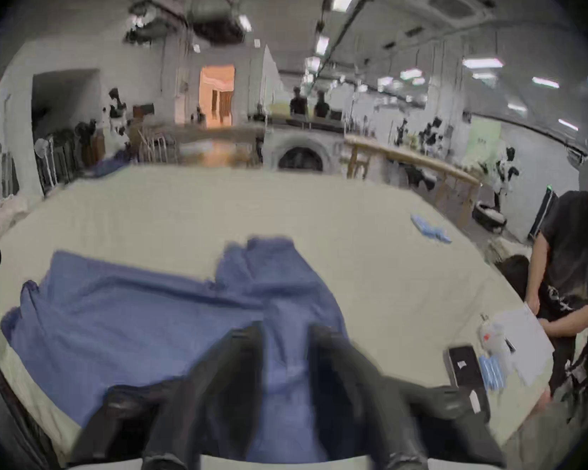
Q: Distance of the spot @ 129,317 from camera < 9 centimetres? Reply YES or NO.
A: NO
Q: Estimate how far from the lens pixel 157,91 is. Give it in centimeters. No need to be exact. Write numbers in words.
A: Three hundred ninety-one centimetres
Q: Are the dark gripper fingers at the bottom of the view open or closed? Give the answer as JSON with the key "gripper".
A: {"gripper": "open"}
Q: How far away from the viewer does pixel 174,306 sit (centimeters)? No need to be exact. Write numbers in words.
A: Twenty-seven centimetres
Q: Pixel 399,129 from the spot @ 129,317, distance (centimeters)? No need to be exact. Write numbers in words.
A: Seven hundred nineteen centimetres
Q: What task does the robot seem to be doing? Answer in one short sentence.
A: It seems to be handling a piece of blue fabric on a table, perhaps to flatten or fold it.
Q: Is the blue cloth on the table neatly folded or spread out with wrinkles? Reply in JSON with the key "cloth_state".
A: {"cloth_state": "spread out with wrinkles"}
